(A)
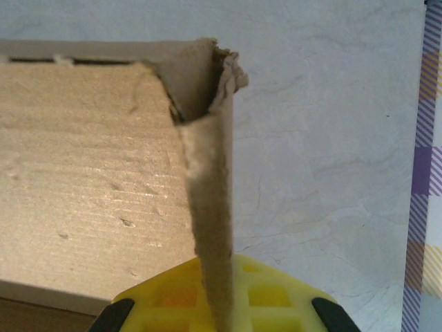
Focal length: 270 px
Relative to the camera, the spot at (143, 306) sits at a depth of 61mm.
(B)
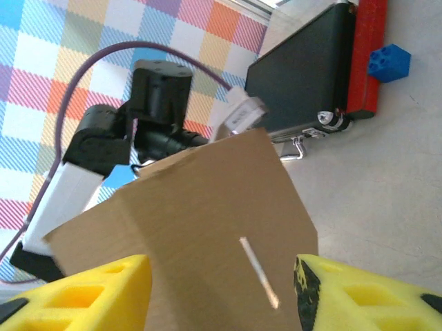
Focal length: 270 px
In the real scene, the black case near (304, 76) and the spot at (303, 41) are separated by 78mm, point to point.
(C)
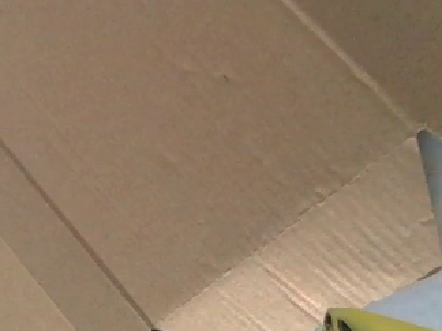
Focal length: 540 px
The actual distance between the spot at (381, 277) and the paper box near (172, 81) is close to 97mm.
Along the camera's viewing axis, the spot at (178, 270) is 227mm out.
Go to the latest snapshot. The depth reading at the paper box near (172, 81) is 196mm.
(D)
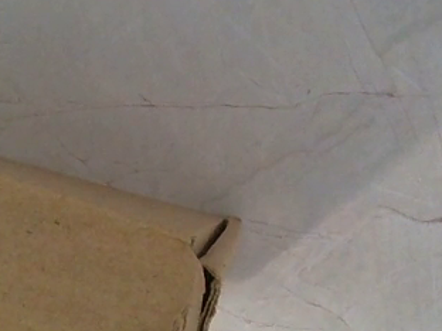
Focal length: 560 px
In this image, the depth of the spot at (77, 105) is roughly 242mm.
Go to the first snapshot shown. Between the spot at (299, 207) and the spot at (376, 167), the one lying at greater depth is the spot at (376, 167).
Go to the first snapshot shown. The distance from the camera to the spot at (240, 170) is 309mm.
